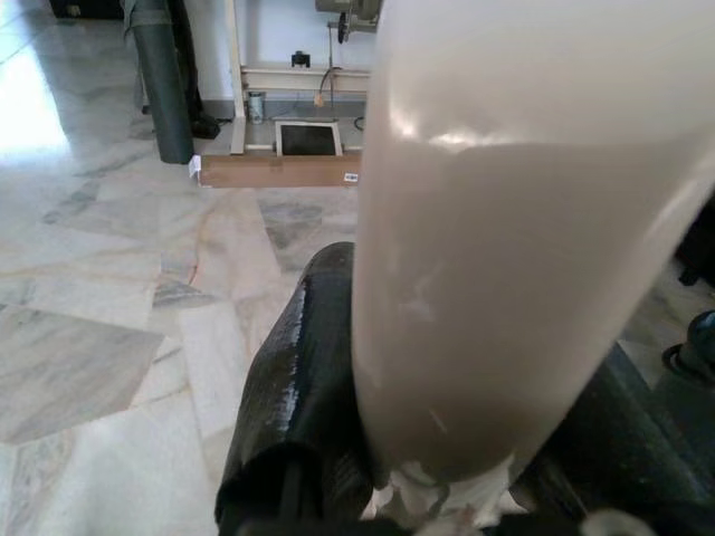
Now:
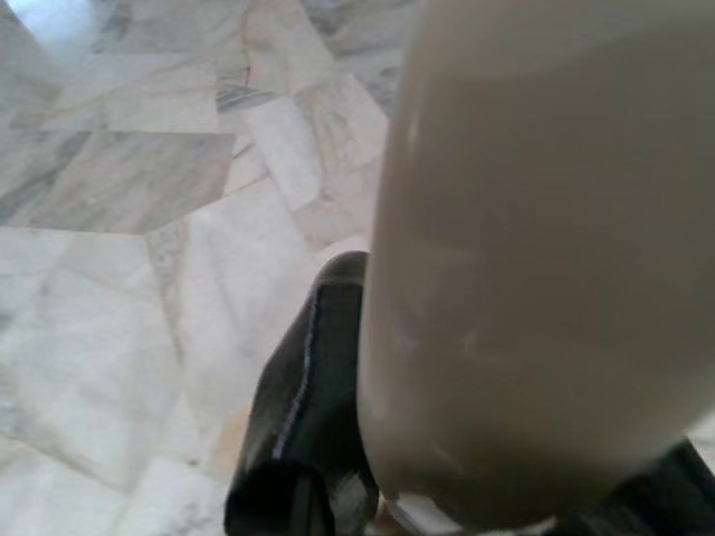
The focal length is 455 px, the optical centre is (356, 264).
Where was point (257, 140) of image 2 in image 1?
[185, 345]
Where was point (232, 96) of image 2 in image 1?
[172, 293]
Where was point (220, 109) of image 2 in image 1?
[156, 305]
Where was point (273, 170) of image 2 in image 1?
[193, 383]
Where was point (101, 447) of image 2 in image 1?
out of view
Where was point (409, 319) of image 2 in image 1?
moved
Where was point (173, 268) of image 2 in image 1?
[38, 497]
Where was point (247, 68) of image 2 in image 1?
[194, 266]
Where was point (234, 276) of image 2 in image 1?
[111, 517]
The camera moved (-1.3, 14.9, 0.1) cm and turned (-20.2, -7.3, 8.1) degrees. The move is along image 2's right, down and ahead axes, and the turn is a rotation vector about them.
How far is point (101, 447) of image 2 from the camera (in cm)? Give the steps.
Match in image 1: out of view, so can't triangulate
Depth by eye ≈ 77.4 cm
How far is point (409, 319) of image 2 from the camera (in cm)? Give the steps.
Match in image 1: it moved, so can't triangulate
Depth by eye ≈ 6.9 cm
